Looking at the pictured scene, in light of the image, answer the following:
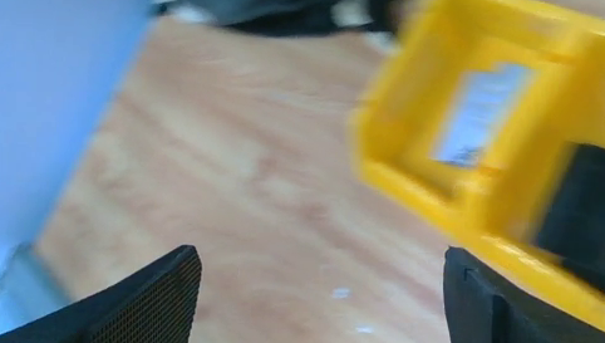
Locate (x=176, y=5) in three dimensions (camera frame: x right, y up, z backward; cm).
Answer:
(-16.9, 22.5, -75.4)

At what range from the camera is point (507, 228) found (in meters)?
0.401

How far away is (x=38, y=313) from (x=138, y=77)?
0.349 m

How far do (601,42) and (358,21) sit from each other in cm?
24.6

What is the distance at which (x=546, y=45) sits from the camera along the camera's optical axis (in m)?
0.409

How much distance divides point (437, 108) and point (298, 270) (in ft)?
0.663

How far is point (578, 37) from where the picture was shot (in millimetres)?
346

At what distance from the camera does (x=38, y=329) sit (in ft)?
0.299

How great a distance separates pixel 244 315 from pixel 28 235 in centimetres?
46.0

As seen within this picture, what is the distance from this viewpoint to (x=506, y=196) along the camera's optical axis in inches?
14.99

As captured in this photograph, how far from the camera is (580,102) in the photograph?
0.391 metres

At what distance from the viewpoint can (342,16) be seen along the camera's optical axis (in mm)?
548

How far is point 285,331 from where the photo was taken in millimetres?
513

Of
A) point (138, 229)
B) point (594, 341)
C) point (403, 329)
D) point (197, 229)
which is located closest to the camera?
point (594, 341)

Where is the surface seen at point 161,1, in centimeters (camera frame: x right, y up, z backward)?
(-19.5, 23.6, -77.5)

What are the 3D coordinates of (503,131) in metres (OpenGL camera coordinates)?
(0.138, 0.027, -0.359)

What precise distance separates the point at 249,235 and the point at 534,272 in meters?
0.305

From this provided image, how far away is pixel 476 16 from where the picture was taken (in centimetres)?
44.0

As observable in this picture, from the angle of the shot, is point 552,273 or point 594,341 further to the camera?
point 552,273

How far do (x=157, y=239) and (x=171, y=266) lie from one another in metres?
0.553

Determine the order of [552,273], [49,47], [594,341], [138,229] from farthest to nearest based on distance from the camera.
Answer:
1. [49,47]
2. [138,229]
3. [552,273]
4. [594,341]

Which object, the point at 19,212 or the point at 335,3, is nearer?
the point at 335,3

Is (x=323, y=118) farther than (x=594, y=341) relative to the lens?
Yes
